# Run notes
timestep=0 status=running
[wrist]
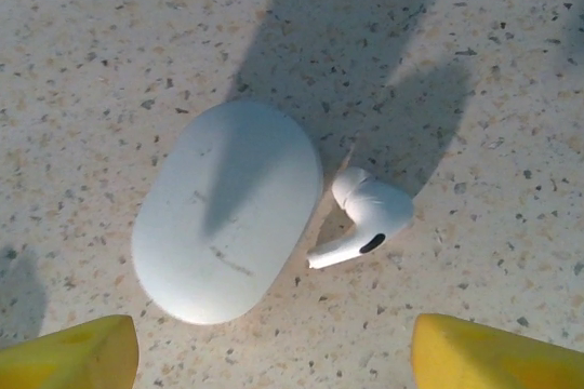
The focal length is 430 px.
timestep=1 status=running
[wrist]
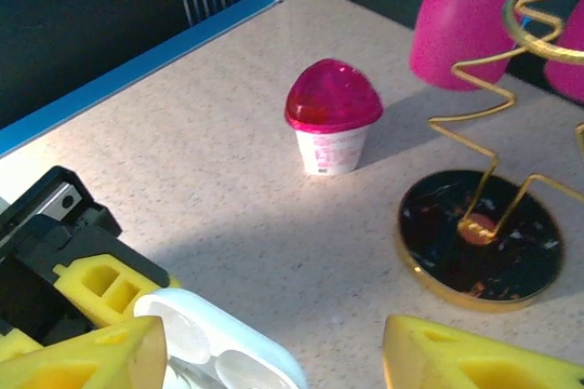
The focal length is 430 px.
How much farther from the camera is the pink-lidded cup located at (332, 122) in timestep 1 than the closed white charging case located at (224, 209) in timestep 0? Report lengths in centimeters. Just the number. 31.1
